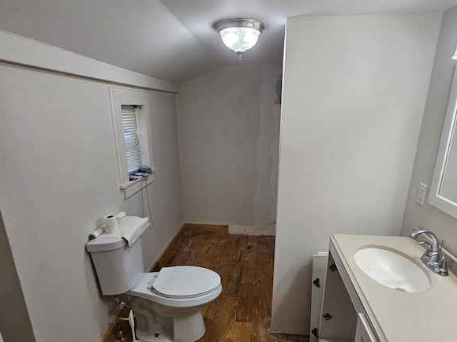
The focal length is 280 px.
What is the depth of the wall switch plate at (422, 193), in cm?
151.1
